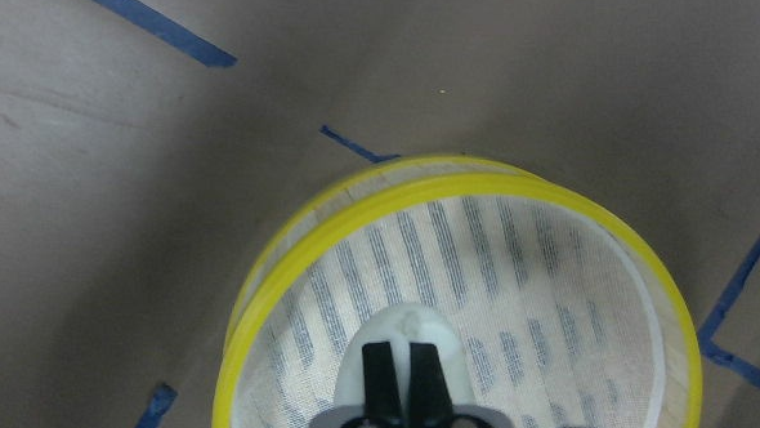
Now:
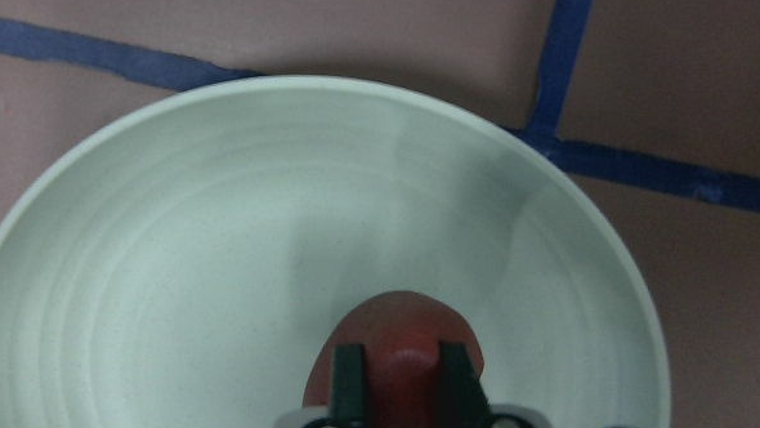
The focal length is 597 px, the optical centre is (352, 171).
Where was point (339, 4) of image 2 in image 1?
out of view
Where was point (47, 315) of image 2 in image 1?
out of view
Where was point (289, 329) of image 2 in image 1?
out of view
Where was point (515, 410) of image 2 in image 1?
on the gripper
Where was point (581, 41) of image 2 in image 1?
out of view
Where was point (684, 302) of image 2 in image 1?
out of view
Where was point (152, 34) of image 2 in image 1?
out of view
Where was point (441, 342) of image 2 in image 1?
on the gripper
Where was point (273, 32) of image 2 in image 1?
out of view
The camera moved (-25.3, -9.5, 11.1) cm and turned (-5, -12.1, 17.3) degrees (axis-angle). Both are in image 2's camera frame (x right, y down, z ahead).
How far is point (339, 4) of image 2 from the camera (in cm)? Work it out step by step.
Match in image 1: out of view, so can't triangulate
Estimated depth ≈ 16.5 cm
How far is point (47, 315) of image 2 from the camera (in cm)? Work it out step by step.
Match in image 1: out of view, so can't triangulate
Estimated depth ≈ 17.7 cm
